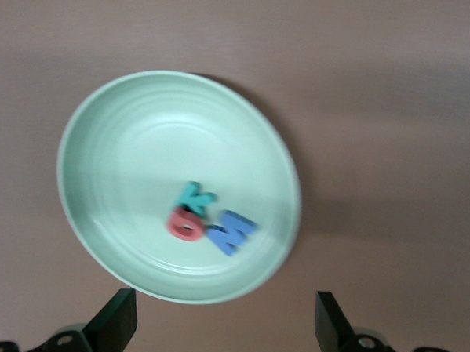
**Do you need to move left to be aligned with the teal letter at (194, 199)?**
Yes.

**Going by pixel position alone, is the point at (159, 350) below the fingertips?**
Yes.

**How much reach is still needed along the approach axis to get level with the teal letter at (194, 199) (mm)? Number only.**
96

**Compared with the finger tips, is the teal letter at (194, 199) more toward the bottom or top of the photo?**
Top.

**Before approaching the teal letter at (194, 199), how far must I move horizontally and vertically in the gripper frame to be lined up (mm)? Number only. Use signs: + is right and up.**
-32, 47

